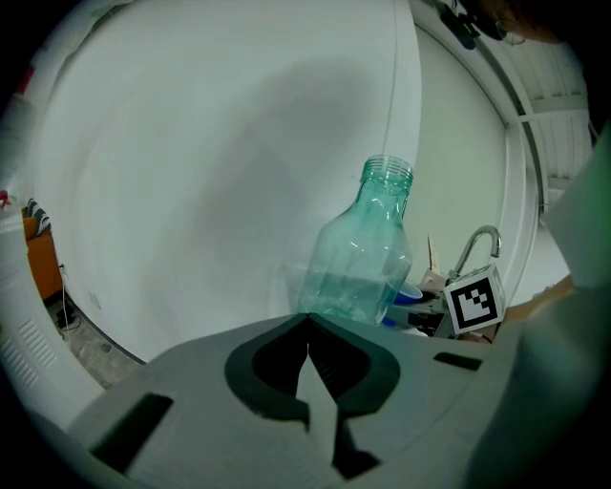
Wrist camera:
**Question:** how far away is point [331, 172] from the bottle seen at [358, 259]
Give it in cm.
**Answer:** They're about 18.7 centimetres apart.

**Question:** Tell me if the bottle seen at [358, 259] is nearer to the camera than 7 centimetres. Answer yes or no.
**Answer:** no

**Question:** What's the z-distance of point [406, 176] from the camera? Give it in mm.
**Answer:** Approximately 139 millimetres.

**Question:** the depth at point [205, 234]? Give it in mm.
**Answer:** 260 millimetres from the camera.

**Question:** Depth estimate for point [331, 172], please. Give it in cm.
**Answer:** Close to 25.7 centimetres.

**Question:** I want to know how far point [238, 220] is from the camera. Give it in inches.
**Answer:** It's 10.3 inches away.

